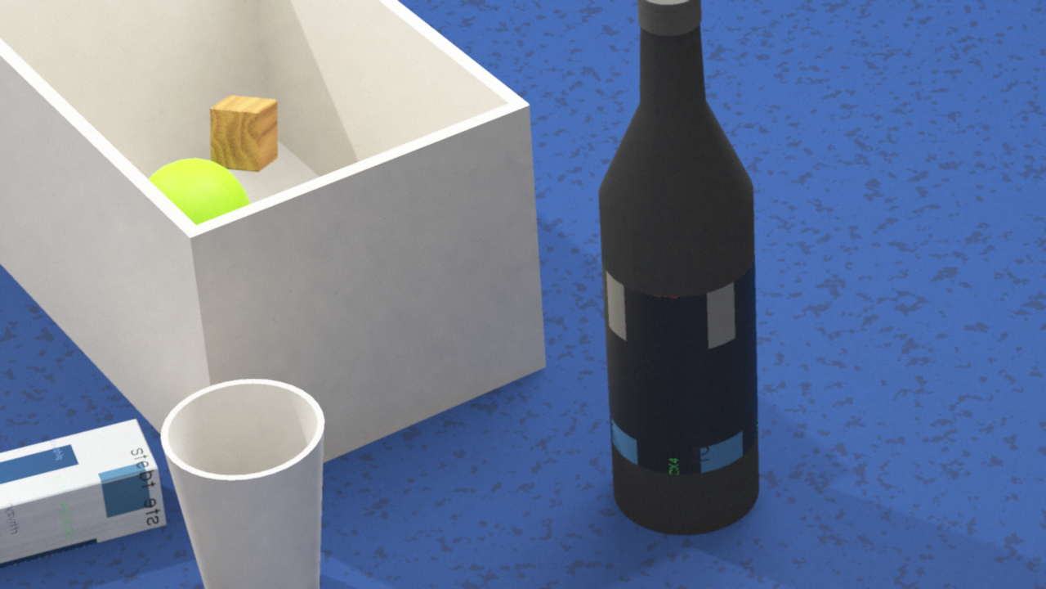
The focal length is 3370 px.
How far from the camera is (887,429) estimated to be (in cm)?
178.8

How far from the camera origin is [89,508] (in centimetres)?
173.2

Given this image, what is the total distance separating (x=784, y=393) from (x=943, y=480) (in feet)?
0.37

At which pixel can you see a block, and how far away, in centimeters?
[244, 132], 186.6 centimeters

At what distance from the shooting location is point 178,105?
1999 millimetres

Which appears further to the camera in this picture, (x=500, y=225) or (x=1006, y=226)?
(x=1006, y=226)

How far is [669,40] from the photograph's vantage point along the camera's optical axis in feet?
5.19

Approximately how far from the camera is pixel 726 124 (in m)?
2.04

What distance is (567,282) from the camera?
1.91 metres

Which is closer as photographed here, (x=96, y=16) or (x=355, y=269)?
(x=355, y=269)

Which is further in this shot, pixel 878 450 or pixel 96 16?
pixel 96 16

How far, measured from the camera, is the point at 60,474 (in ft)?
5.68

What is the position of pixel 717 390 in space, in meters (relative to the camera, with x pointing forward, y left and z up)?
(1.676, -0.097, -0.048)

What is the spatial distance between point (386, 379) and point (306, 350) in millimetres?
60

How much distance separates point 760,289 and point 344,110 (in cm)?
26.2

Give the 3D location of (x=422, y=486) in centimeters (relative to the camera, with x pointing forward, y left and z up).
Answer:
(177.0, 5.3, -10.1)

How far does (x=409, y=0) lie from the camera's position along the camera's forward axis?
7.152 feet

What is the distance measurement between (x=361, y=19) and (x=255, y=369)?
0.800 feet
